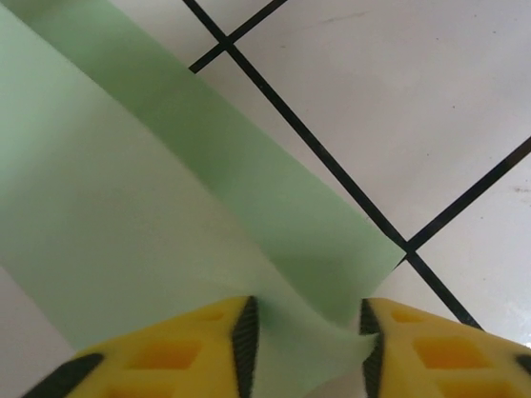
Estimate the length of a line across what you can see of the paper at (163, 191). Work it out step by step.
Real size ≈ 9.8 cm
Edge pixels: (53, 322), (233, 109)
Size in pixels = √((233 − 53)² + (322 − 109)²) = 279 px
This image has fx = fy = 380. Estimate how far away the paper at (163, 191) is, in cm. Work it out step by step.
Depth = focal length × real size / size in pixels = 380 × 9.8 / 279 = 13.3 cm
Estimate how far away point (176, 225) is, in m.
0.130
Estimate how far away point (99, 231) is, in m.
0.132
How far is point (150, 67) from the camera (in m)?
0.145
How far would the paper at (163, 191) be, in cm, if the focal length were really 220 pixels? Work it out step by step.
Depth = focal length × real size / size in pixels = 220 × 9.8 / 279 = 7.7 cm
